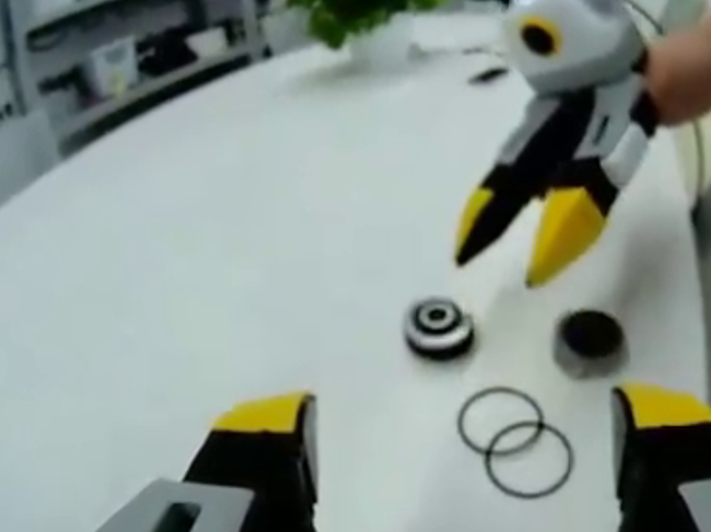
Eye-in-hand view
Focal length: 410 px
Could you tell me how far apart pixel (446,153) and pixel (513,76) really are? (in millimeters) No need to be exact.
372 mm
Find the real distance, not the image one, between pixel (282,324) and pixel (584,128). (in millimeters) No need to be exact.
245 mm
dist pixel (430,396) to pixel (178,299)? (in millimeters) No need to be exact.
227 mm
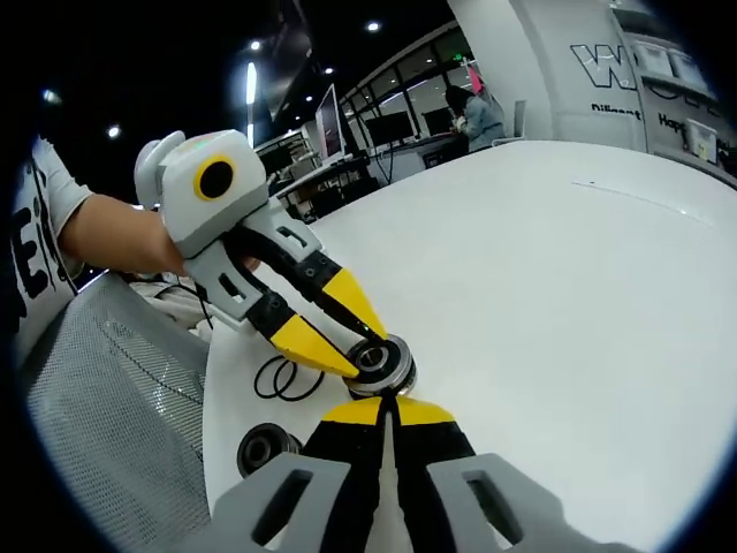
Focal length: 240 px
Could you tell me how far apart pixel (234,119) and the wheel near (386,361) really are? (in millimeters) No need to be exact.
4576 mm
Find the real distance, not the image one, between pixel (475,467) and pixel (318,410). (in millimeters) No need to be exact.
111 mm
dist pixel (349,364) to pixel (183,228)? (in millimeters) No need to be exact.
109 mm
